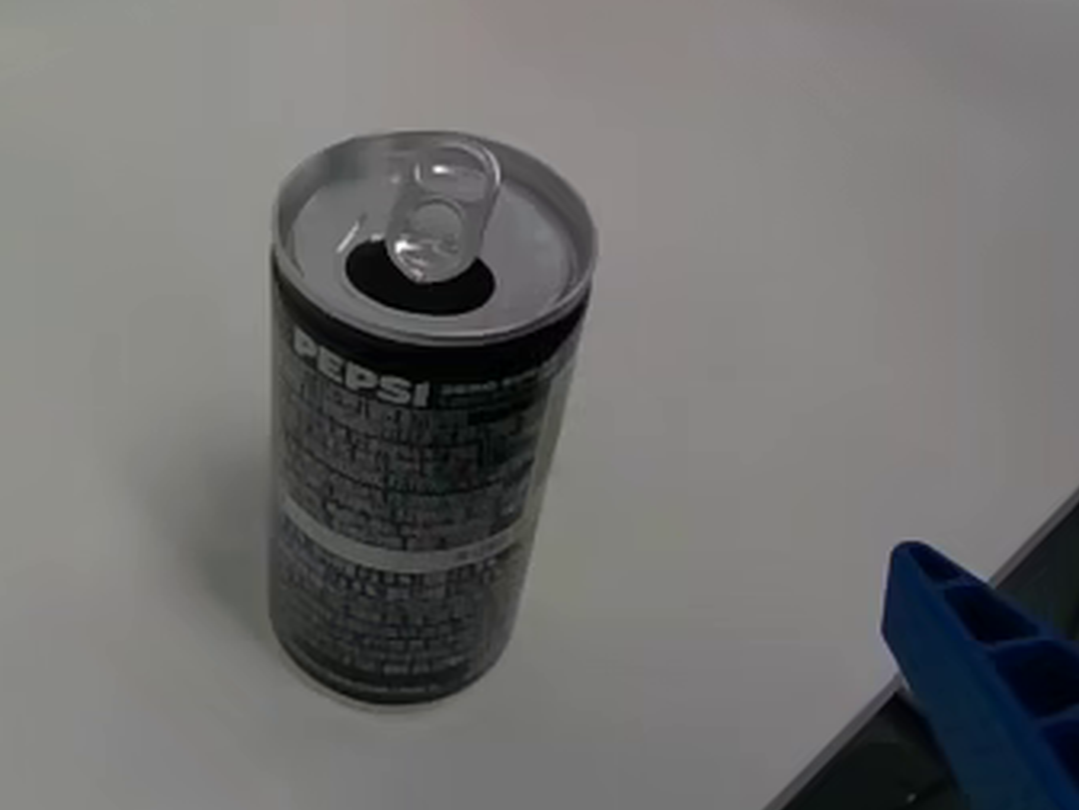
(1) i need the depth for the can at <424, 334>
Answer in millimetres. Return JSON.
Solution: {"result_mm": 184}
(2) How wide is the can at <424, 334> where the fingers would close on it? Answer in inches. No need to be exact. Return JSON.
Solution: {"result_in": 2}
